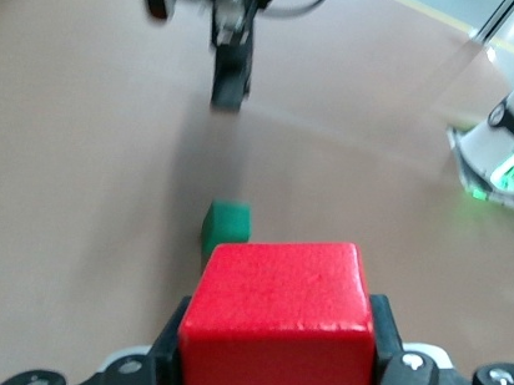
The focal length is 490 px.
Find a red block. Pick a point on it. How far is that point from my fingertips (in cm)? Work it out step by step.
Where the fingertips would meet: pixel (285, 320), depth ≈ 16.4 cm
Red block: pixel (277, 344), depth ≈ 11.6 cm
Forward = object depth - fingertip depth = 11.6 - 16.4 = -4.8 cm
Right of the fingertips ≈ 0.1 cm
Down from the fingertips ≈ -1.2 cm
Total distance = √(forward² + right² + down²) = √((-4.8)² + 0.1² + (-1.2)²) = 4.9 cm
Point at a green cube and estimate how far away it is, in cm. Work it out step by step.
Location: (227, 222)
Edges: (202, 229), (250, 229)
Apparent span = 250 - 202 = 48 px
Physical span ≈ 6.4 cm
Depth = focal length · physical span / apparent span = 490 · 6.4 / 48 = 65.3 cm
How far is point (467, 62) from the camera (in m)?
1.466
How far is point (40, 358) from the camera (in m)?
0.466
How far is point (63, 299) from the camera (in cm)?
51.2
